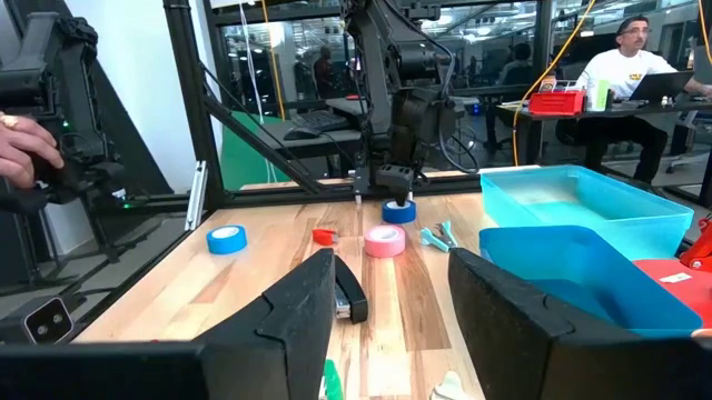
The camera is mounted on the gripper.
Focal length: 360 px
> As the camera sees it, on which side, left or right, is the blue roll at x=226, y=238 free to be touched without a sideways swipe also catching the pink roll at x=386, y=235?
Left.
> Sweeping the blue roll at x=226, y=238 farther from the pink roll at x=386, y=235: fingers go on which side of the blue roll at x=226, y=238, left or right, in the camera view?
Right.
